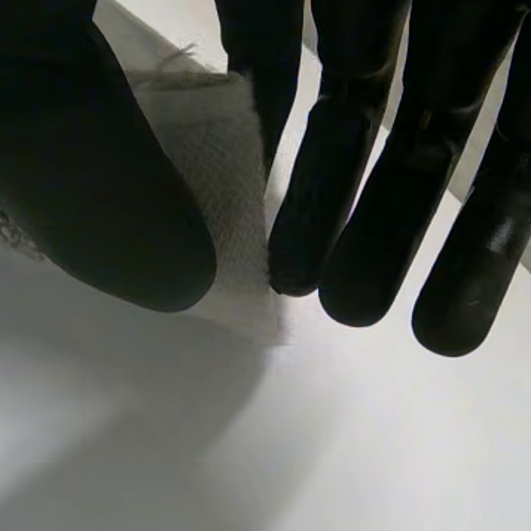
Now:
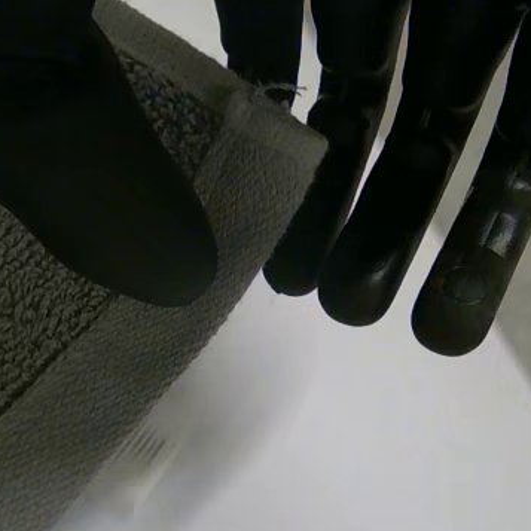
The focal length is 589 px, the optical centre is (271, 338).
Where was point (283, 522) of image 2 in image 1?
[386, 445]
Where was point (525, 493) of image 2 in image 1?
out of view
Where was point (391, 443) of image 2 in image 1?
[460, 390]
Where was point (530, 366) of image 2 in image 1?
out of view
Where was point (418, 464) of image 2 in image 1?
[484, 403]
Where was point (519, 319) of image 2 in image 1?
out of view
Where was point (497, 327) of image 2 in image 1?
out of view
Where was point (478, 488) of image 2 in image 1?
out of view
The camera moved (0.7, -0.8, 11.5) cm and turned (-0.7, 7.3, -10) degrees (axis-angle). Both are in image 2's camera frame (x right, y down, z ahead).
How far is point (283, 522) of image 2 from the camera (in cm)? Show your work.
Match in image 1: (386, 445)
Lens distortion: small
Corrected for the turn = (386, 445) rotated by (0.7, -7.3, 10) degrees = (291, 448)
Disparity in y = 448 − 522 = -74 px
Pixels from centre = 448 − 338 = 110 px
Depth = (focal length × move down − pixels from centre × move ahead) / disparity = (589 × (-0.8) − 110 × 11.5) / (-74) = (-471.2 − 1265) / (-74) = -1736.2 / (-74) = 23.5 cm
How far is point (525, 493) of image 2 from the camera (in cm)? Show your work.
Match in image 1: out of view, so can't triangulate
Depth ≈ 44.4 cm
